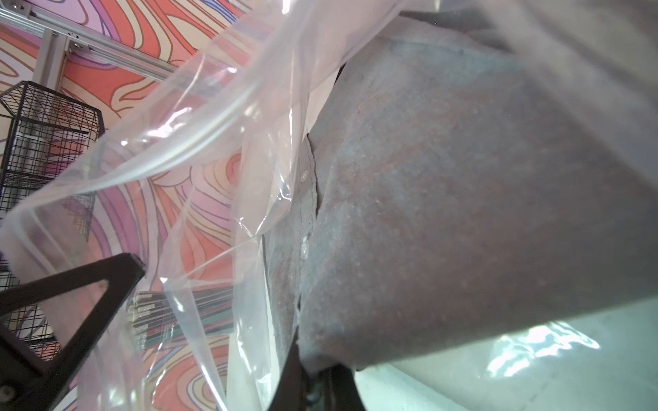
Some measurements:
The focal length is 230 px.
<question>Along the viewing direction, how far away is point x=172, y=23 in millimeters? Format: JSON</question>
<answer>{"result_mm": 477}</answer>
<question>Along the viewing direction, how far away is point x=173, y=226 in millimeters? Format: JSON</question>
<answer>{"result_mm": 556}</answer>
<question>Along the viewing direction, how far away is point x=107, y=19 in millimeters? Format: JSON</question>
<answer>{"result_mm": 470}</answer>
<question>Along the viewing direction, how far away is point x=143, y=49 in millimeters? Format: JSON</question>
<answer>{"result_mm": 535}</answer>
<question>Along the viewing direction, how far away is point x=94, y=62 in millimeters? Format: JSON</question>
<answer>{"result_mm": 506}</answer>
<question>Along the viewing direction, how far away is point x=129, y=88 in millimeters? Format: JSON</question>
<answer>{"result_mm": 537}</answer>
<question>how far point x=173, y=226 from point x=143, y=49
Measure in millimeters. Format: JSON</question>
<answer>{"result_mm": 391}</answer>
<question>What's the camera depth reading for point x=139, y=213 in millimeters? Format: JSON</question>
<answer>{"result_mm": 520}</answer>
